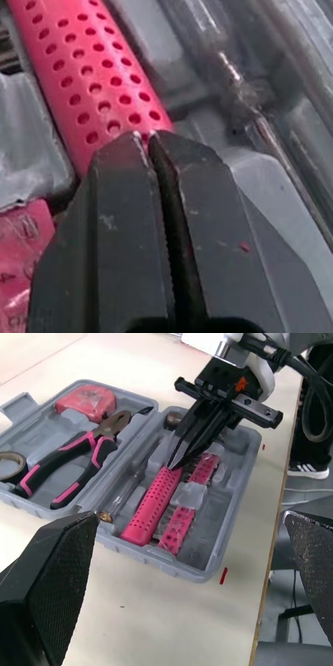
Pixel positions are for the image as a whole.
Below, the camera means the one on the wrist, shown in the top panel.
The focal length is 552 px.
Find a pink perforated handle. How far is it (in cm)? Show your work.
Position in the image: (69, 48)
Edge pixels: (23, 43), (102, 2)
Apparent size = √((102 − 23)² + (43 − 2)²) = 89 px
True size ≈ 2.0 cm
Depth = focal length × true size ÷ apparent size = 552 × 2.0 ÷ 89 = 12.4 cm
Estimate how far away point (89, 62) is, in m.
0.12
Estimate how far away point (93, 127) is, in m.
0.11
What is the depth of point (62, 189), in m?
0.11
